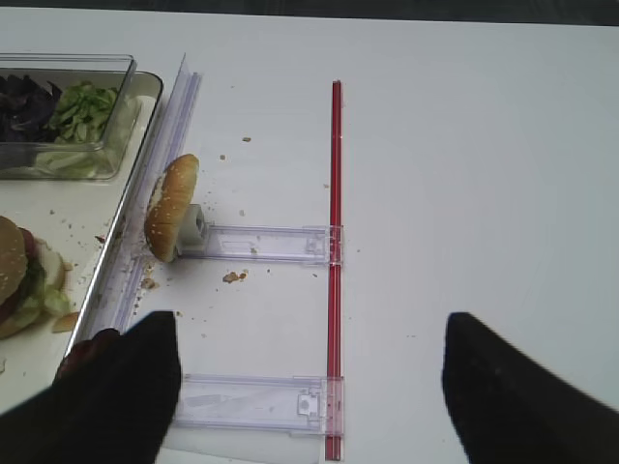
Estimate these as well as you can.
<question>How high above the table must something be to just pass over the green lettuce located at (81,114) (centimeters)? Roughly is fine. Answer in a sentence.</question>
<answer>The top of the green lettuce located at (81,114) is 3 centimetres above the table.</answer>
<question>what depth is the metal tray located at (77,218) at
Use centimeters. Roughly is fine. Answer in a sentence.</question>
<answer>Seen from the camera, the metal tray located at (77,218) lies at a depth of 42 centimetres.</answer>
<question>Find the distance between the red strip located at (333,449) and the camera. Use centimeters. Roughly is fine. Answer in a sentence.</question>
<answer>The distance between the lens and the red strip located at (333,449) is 31 centimetres.</answer>
